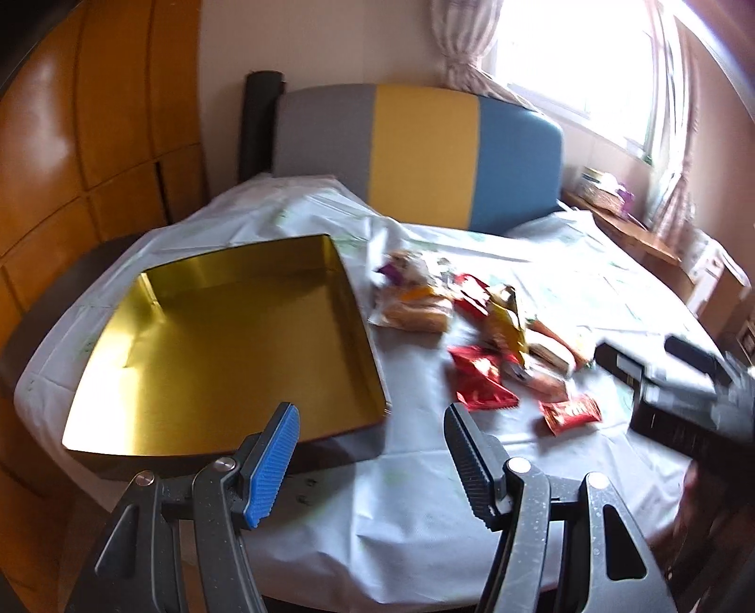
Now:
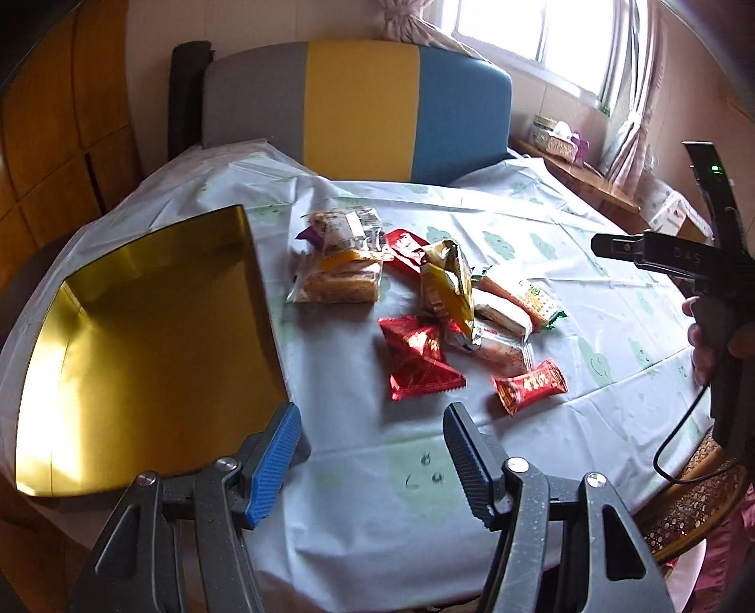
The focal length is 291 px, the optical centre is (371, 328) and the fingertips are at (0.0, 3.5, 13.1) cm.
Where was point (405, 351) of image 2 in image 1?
[470, 373]
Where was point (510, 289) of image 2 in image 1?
[557, 332]
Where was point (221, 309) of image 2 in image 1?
[305, 324]
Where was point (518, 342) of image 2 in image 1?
[562, 375]
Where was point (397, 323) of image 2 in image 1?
[463, 351]
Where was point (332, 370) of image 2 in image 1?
[407, 385]
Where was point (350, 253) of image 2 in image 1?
[427, 289]
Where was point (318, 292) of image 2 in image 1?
[397, 319]
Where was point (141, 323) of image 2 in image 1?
[221, 325]
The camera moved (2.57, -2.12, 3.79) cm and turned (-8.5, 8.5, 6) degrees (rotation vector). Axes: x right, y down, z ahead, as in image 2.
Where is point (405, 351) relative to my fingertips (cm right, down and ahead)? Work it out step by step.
Match in image 1: (470, 373)
Lens distortion: small
Corrected for the turn = (470, 373) rotated by (8.5, -8.5, -6) degrees = (425, 321)
Disparity in y = 321 - 351 = -30 px
Pixels from centre = 321 - 328 = -7 px
Depth = (focal length * move down - pixels from centre * move ahead) / disparity = (291 * (-2.12) - (-7) * 3.79) / (-30) = (-616.92 - (-26.53)) / (-30) = -590.39 / (-30) = 19.7 cm
Right of the camera = (x - centre x) * depth / focal length = (405 - 371) * 19.7 / 291 = 2.3 cm
Down from the camera = (y - centre y) * depth / focal length = (351 - 328) * 19.7 / 291 = 1.6 cm
Offset = (right, down, depth) - fingertips = (2.3, 1.6, 19.7) - (0.0, 3.5, 13.1) = (2.3, -1.9, 6.6) cm
Is that point where the fingertips would close? no
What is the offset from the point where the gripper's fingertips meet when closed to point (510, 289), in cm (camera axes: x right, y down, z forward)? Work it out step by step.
Match in image 1: (557, 332)
Lens distortion: noticeable, but triangulation still works here
Corrected for the turn = (557, 332) rotated by (8.5, -8.5, -6) degrees = (500, 274)
Disparity in y = 274 - 289 = -15 px
Pixels from centre = 274 - 328 = -54 px
Depth = (focal length * move down - pixels from centre * move ahead) / disparity = (291 * (-2.12) - (-54) * 3.79) / (-15) = (-616.92 - (-204.66)) / (-15) = -412.26 / (-15) = 27.5 cm
Right of the camera: about 14.5 cm
Down from the camera: about -4.1 cm
Offset = (right, down, depth) - fingertips = (14.5, -4.1, 27.5) - (0.0, 3.5, 13.1) = (14.5, -7.6, 14.4) cm
Is that point where the fingertips would close? no
